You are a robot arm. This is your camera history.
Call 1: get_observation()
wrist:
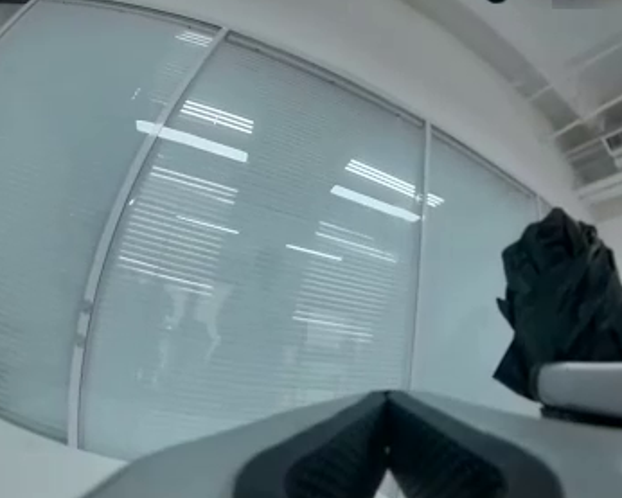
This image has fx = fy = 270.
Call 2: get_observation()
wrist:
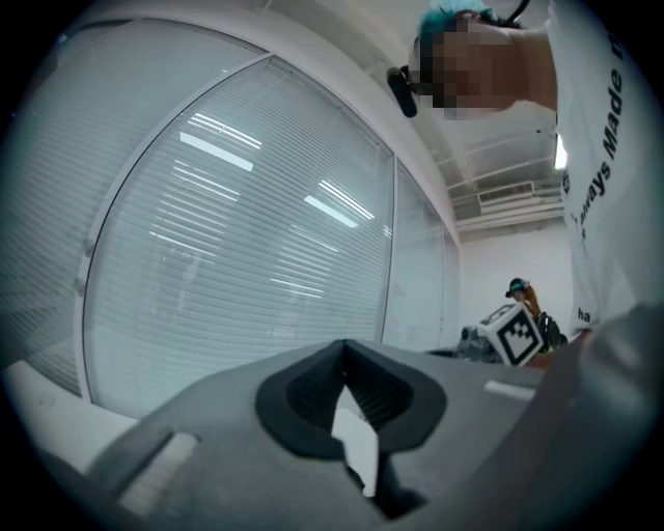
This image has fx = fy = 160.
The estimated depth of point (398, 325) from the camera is 109cm.
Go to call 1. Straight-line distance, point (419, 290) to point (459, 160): 106cm.
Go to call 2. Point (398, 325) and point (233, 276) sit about 111cm from each other.
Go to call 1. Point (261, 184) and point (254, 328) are 61cm apart.
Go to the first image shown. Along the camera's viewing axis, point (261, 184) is 120cm out.
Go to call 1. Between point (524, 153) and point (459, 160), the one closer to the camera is point (459, 160).
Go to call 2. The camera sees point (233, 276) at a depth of 49cm.
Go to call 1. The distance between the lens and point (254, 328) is 105cm.
